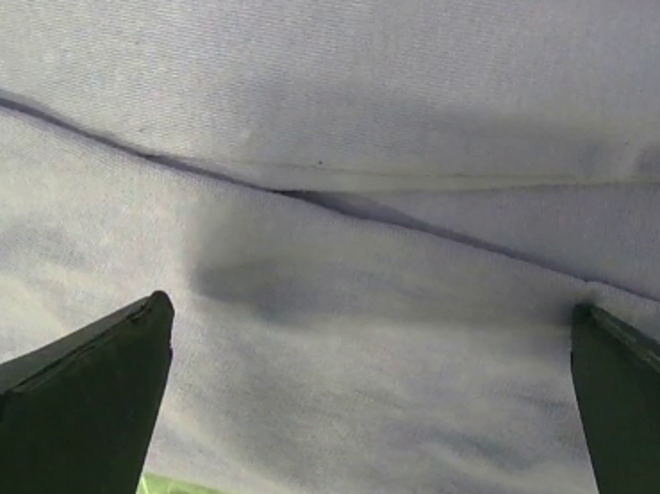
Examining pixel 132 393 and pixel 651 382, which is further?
pixel 132 393

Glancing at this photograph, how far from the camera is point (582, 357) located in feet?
0.456

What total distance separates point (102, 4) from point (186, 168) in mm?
38

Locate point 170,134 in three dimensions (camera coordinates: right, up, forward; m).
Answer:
(-0.035, 0.025, 0.158)

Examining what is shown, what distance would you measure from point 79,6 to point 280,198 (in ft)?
0.192

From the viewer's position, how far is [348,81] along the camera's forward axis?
0.454 ft

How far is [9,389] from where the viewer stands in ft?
0.323

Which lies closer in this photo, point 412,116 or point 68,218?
point 412,116

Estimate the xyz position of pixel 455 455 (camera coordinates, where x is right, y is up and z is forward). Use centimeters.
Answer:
(3.2, -5.3, 17.7)

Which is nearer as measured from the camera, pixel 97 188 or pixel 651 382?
pixel 651 382

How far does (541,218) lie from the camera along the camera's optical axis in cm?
14.0

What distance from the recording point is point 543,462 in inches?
6.67

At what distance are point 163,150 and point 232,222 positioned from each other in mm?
22

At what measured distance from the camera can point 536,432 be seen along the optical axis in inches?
6.52

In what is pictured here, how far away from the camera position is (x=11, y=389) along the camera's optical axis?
99mm

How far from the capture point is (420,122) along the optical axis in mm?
138

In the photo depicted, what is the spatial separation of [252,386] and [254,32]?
9.2 centimetres

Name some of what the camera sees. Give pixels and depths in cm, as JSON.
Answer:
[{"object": "cloth", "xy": [402, 70], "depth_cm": 13.4}]
